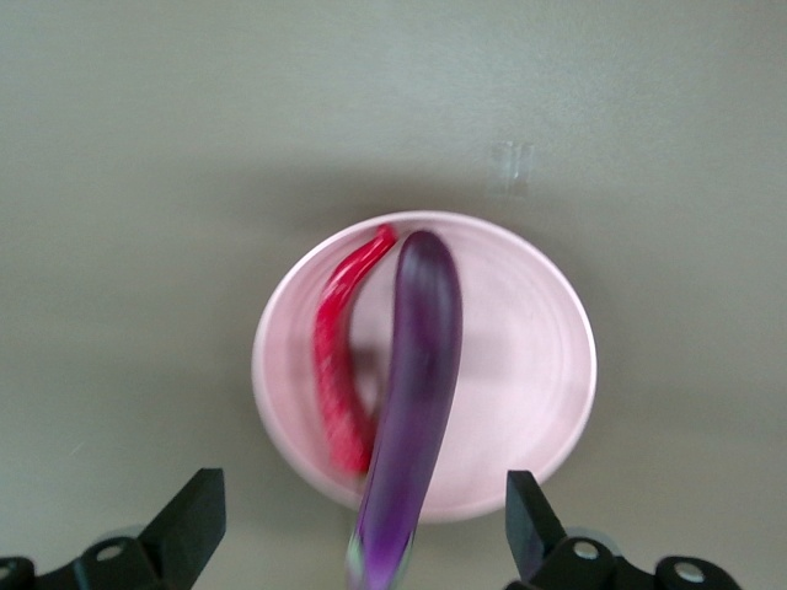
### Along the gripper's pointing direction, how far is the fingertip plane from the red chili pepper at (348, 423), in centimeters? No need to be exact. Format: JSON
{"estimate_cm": 13}

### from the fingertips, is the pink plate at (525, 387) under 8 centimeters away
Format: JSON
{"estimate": false}

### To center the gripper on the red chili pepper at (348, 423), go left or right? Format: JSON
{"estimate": "left"}

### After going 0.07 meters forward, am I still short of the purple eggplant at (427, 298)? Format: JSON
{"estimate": true}

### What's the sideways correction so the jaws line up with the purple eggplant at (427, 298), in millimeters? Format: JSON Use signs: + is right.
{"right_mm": 26}

